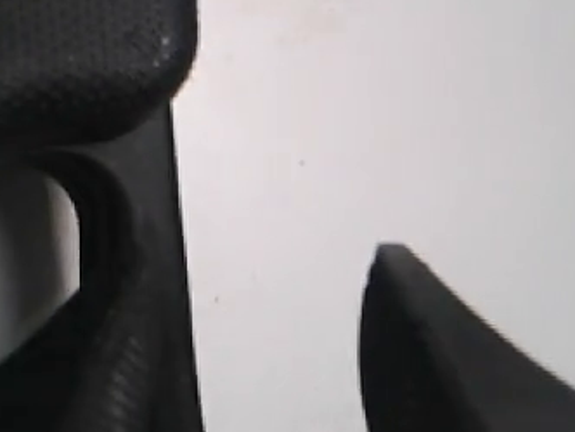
**What is the depth value of the handle cut-out at (12, 266)?**
Approximately 16.6 cm

**Estimate depth: the spot at pixel (378, 39).**
Approximately 22.2 cm

**hey which is further back, the spot at pixel (281, 420) or the spot at pixel (406, 368)**
The spot at pixel (281, 420)

**Depth of the spot at pixel (274, 193) from the viewer?**
Approximately 20.8 cm

**The spot at pixel (522, 117) nearer to the lens than the spot at pixel (61, 318)? Return a boolean.**
False

**How far is the handle cut-out at (12, 266) from the spot at pixel (354, 224)?**
Approximately 8.9 cm

**Camera-to-spot at pixel (354, 224) range?**
Approximately 22.1 cm

**Distance, the spot at pixel (406, 368) to the spot at pixel (522, 117)?**
Approximately 16.7 cm

